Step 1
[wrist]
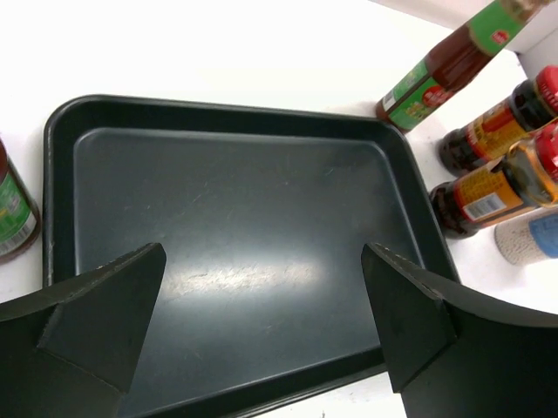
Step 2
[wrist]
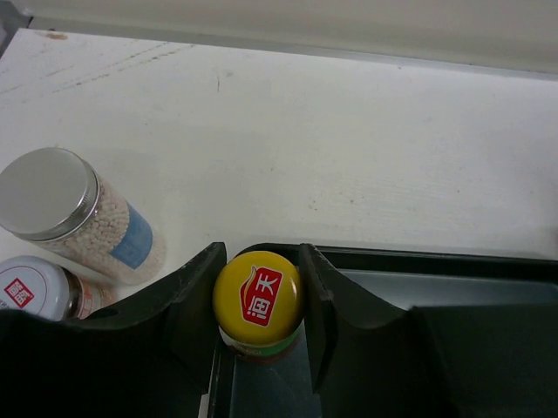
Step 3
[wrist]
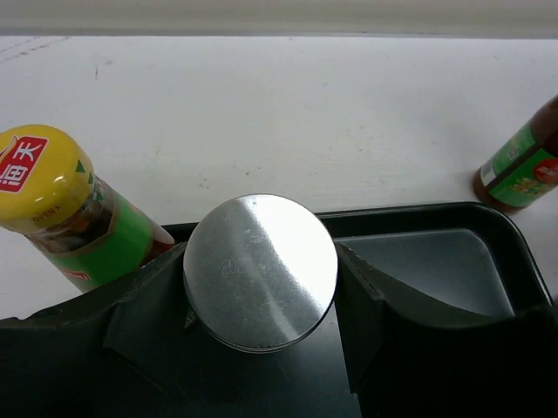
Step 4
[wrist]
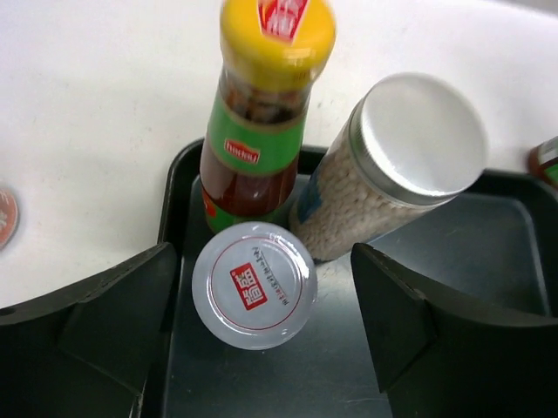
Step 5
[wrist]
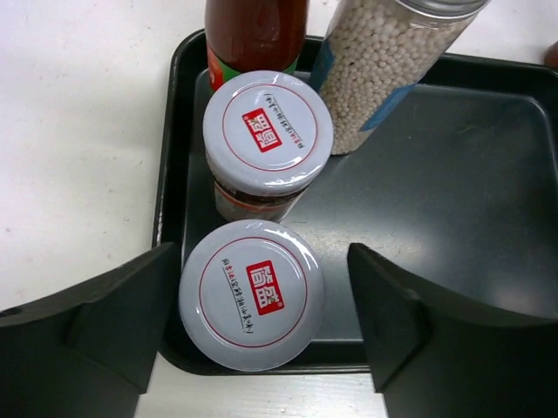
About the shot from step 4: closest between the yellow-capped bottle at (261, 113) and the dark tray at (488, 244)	The yellow-capped bottle
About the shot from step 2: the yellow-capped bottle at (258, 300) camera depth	111 mm
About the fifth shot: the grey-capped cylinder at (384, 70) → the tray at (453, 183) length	148 mm
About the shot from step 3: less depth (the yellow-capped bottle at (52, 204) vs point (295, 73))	The yellow-capped bottle at (52, 204)
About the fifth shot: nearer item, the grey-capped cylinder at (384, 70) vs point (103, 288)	Point (103, 288)
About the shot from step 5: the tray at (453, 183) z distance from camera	273 mm
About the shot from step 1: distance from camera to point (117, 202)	251 mm
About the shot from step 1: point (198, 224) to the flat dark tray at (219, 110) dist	101 mm
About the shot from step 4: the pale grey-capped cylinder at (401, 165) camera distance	134 mm
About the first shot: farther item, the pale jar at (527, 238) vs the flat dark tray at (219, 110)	The pale jar
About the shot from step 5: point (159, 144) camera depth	248 mm
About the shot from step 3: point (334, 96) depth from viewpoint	370 mm
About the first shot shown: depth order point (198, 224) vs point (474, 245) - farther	Point (474, 245)
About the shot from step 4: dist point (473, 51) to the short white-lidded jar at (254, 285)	374 mm
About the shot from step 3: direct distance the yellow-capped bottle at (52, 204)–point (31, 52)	409 mm
